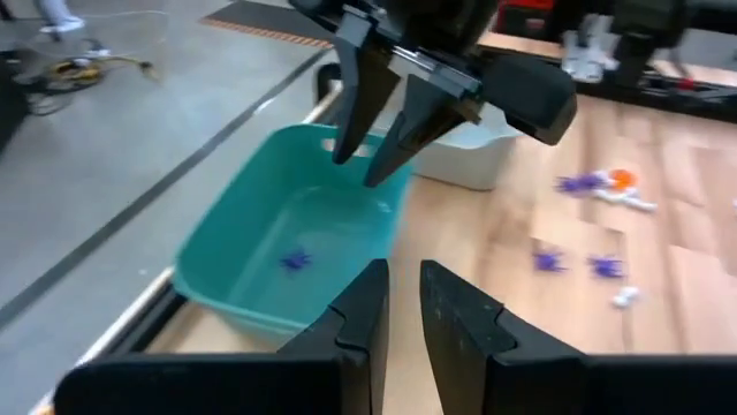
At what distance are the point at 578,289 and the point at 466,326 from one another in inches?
12.63

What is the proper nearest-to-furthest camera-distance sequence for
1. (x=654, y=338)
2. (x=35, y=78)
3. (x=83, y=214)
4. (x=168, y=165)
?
(x=654, y=338) < (x=83, y=214) < (x=168, y=165) < (x=35, y=78)

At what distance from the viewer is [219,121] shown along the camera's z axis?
200.4 cm

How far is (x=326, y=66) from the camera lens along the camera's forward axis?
55.2cm

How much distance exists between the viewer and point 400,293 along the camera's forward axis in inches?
13.09

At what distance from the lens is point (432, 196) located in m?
0.417

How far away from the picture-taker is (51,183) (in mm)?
1692

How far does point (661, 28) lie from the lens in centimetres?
46.2

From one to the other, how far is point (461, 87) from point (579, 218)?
279mm

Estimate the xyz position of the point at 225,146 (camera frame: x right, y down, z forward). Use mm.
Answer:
(-734, -320, 1862)

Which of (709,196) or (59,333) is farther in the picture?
(59,333)

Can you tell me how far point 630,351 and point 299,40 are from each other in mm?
2830

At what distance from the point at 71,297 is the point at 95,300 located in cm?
8.8

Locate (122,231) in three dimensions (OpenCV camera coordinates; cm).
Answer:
(-101.3, 8.2, 150.4)

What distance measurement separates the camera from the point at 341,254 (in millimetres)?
358

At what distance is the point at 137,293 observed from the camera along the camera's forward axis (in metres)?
1.314

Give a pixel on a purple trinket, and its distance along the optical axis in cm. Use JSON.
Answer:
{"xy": [296, 261], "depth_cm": 35.0}

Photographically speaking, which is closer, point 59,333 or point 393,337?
point 393,337
